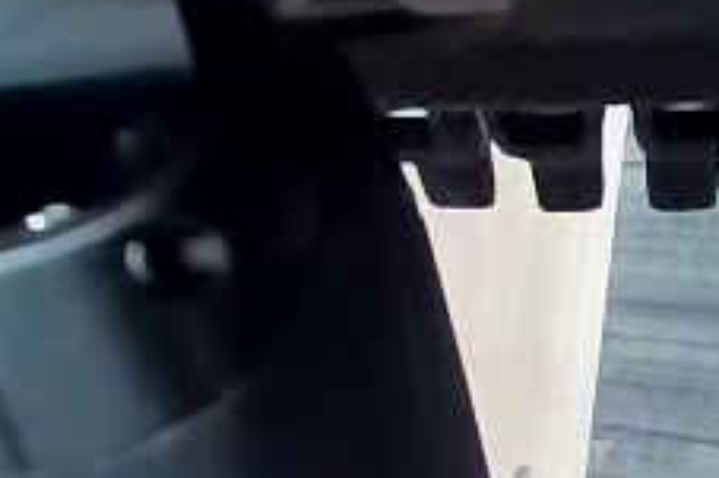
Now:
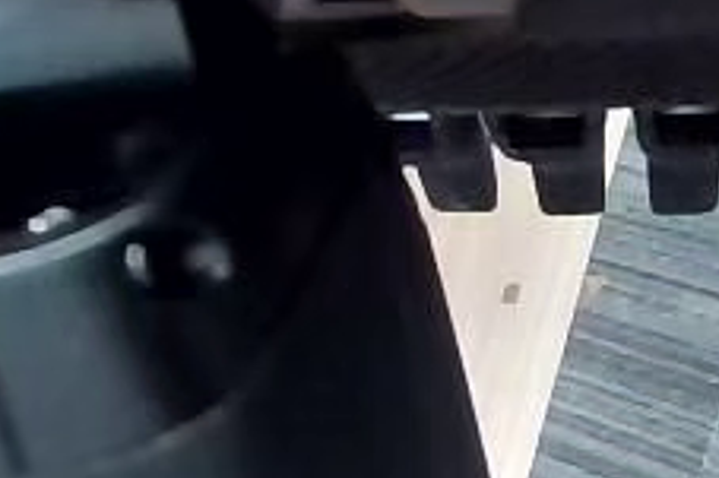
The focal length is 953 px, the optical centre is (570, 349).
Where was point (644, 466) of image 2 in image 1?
out of view
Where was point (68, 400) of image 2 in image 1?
on the gripper
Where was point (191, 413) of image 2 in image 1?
on the gripper
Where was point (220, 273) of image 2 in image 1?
on the gripper
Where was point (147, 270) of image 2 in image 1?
on the gripper
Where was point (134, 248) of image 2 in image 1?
on the gripper
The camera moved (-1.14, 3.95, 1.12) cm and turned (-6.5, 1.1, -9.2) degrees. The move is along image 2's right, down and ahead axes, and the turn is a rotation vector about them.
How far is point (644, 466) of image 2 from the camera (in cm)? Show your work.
Match in image 1: out of view, so can't triangulate
Depth ≈ 63.9 cm
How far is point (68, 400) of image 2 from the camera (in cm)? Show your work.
Match in image 1: it moves with the camera, so can't triangulate
Depth ≈ 4.8 cm
